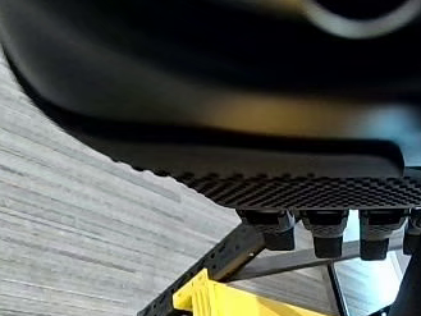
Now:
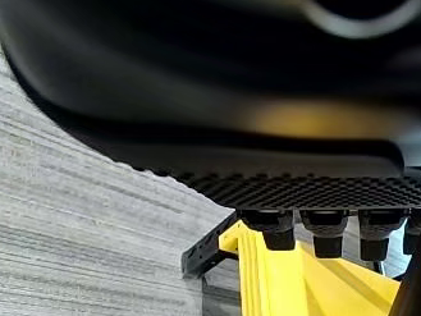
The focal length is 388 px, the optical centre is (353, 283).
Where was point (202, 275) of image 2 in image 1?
out of view
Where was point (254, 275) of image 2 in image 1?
out of view
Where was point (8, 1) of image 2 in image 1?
on the gripper
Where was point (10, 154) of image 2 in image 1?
out of view
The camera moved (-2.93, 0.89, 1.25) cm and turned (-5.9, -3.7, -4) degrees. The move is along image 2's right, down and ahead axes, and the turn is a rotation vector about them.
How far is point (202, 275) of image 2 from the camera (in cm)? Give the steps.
Same point in image 1: out of view, so can't triangulate
Depth by eye ≈ 70.5 cm
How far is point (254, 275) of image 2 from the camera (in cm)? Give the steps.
Same point in image 1: out of view, so can't triangulate
Depth by eye ≈ 55.7 cm
